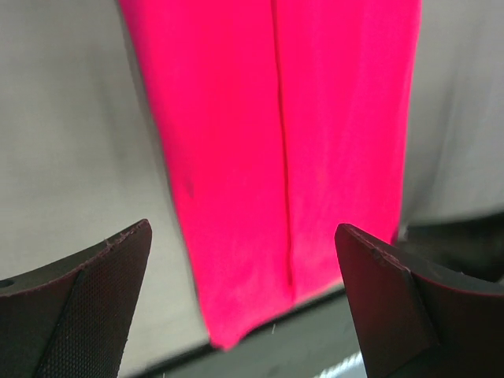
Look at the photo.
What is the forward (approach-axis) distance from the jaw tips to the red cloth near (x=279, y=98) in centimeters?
9.5 centimetres.
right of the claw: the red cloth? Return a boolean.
True
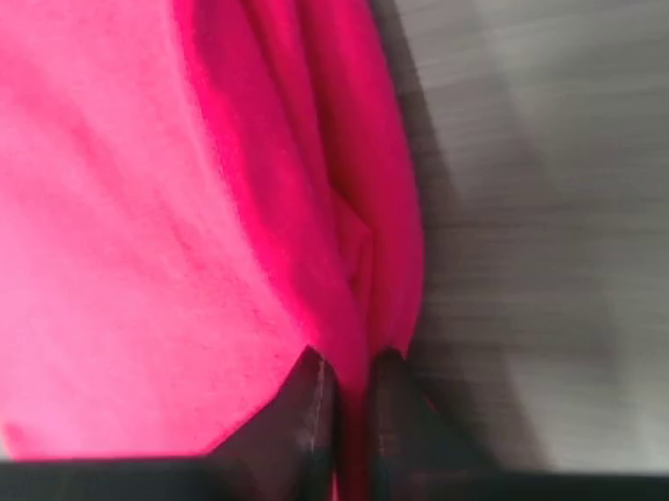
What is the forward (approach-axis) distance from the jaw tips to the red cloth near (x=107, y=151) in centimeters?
4.6 centimetres.
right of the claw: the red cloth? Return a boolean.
False
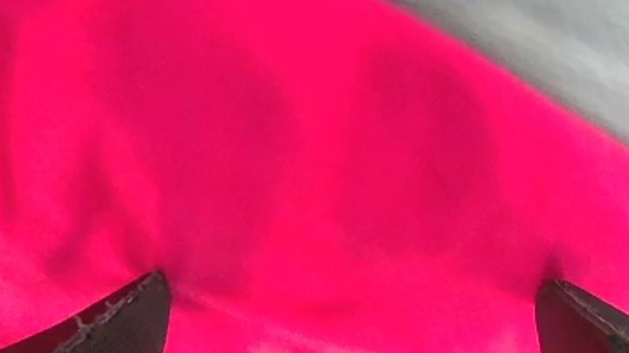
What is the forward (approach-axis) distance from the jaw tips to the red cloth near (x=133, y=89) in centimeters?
2.0 centimetres.
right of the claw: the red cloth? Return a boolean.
False
